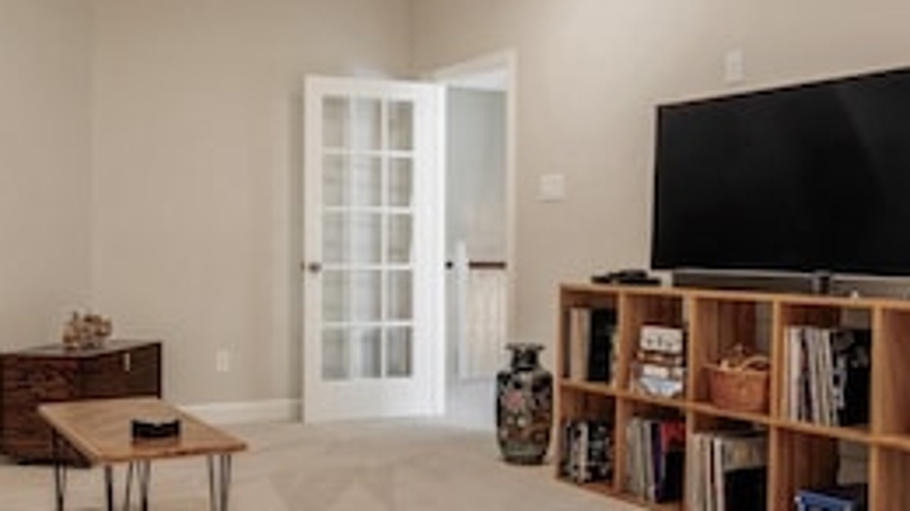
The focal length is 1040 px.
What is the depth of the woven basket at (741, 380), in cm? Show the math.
Endpoints: (705, 384), (770, 384)
Physical size ≈ 23.5 cm
Size in pixels = 770 − 705 = 65 px
Distance = focal length × physical size / size in pixels = 1040 × 23.5 / 65 = 376.0 cm
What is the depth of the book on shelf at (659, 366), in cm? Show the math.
Endpoints: (659, 324), (659, 398)
Physical size ≈ 29.7 cm
Size in pixels = 398 − 324 = 74 px
Distance = focal length × physical size / size in pixels = 1040 × 29.7 / 74 = 417.4 cm
